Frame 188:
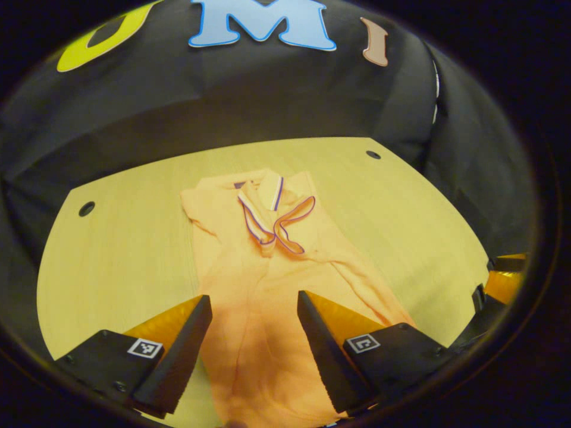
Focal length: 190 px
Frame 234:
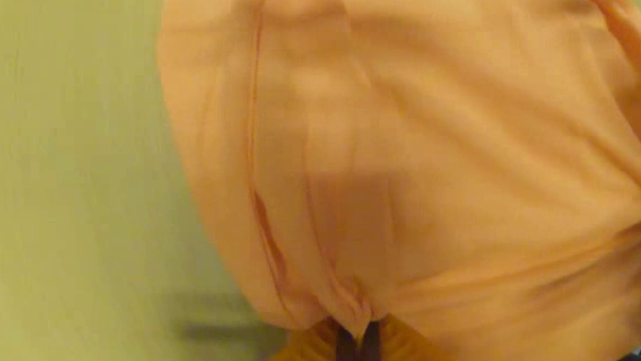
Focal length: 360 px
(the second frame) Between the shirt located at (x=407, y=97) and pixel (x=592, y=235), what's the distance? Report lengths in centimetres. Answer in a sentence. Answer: Going straight from the shirt located at (x=407, y=97) to pixel (x=592, y=235) covers 12.6 cm.
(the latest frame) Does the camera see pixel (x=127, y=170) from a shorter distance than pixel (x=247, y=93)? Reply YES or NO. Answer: NO.
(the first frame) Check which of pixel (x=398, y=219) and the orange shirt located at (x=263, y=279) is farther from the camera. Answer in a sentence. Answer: When pixel (x=398, y=219) and the orange shirt located at (x=263, y=279) are compared by camera distance, the farther is pixel (x=398, y=219).
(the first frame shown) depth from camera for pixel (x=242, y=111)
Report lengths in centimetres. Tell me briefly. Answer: The z-distance from the camera to pixel (x=242, y=111) is 44.2 cm.
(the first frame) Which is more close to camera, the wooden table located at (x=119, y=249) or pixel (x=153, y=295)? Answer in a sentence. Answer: Comparing how far the wooden table located at (x=119, y=249) and pixel (x=153, y=295) are from the camera, the nearer is pixel (x=153, y=295).
